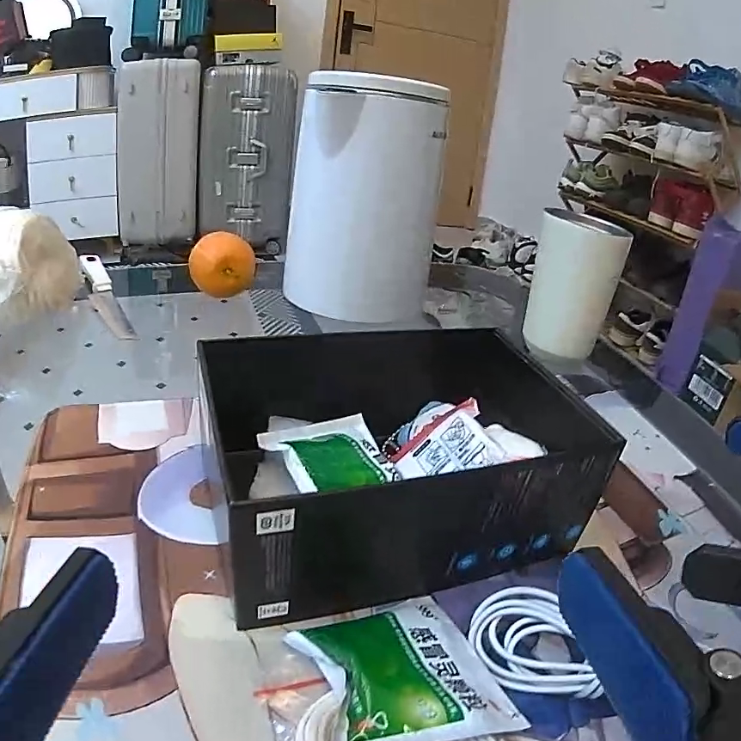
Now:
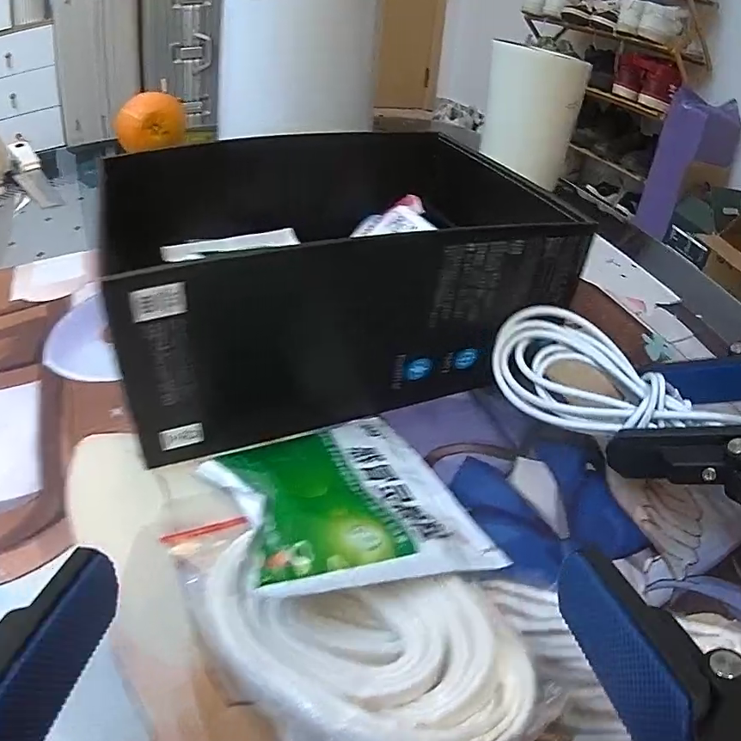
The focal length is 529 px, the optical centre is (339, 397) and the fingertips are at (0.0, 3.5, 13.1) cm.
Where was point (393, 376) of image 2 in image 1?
[446, 567]
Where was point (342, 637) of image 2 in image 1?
out of view
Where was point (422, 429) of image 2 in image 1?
[464, 607]
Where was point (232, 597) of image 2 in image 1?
out of view
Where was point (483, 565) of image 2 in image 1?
[511, 727]
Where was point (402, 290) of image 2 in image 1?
[462, 510]
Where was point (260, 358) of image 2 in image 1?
[344, 558]
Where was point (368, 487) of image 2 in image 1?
[427, 664]
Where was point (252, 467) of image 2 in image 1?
[332, 642]
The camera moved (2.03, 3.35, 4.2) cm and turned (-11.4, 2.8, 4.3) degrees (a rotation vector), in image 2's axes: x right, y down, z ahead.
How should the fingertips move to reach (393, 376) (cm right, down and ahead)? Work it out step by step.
Match in image 1: (446, 567)
Lens distortion: too large to triangulate
Depth ~ 18.9 cm
Right of the camera = (x - centre x) * depth / focal length = (393 - 339) * 18.9 / 529 = 1.9 cm
Down from the camera = (y - centre y) * depth / focal length = (376 - 397) * 18.9 / 529 = -0.8 cm
From the fingertips = (right, down, depth) - fingertips = (1.9, -0.8, 18.9) - (0.0, 3.5, 13.1) = (1.9, -4.3, 5.8) cm
Would the fingertips close on that exact spot? no
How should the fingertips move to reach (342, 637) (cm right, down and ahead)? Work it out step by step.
Match in image 1: out of view, so can't triangulate
Depth ~ 11.4 cm
Right of the camera ~ 0.1 cm
Down from the camera ~ 5.6 cm
From the fingertips = (right, down, depth) - fingertips = (0.1, 5.6, 11.4) - (0.0, 3.5, 13.1) = (0.1, 2.1, -1.7) cm
Would the fingertips close on that exact spot? maybe
